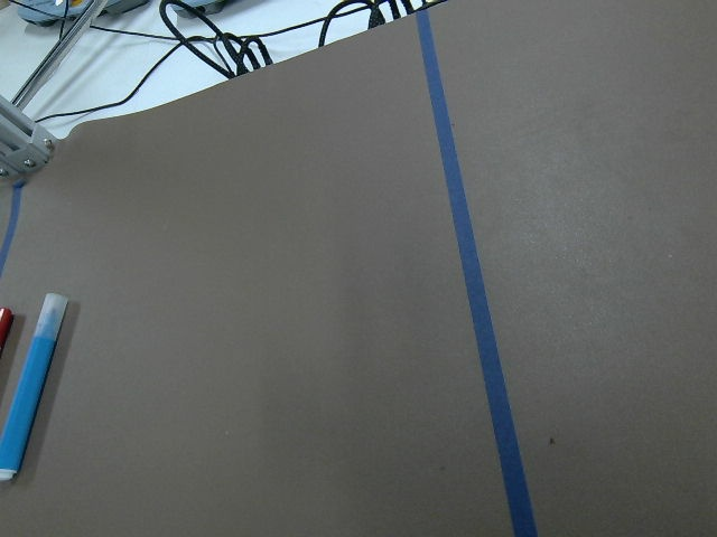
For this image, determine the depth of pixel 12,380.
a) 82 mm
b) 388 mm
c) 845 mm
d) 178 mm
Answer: b) 388 mm
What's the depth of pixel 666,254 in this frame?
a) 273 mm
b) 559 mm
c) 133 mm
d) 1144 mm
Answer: a) 273 mm
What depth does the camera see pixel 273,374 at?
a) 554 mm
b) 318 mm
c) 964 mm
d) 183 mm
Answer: b) 318 mm
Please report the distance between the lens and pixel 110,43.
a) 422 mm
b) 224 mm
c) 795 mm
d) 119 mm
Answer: c) 795 mm
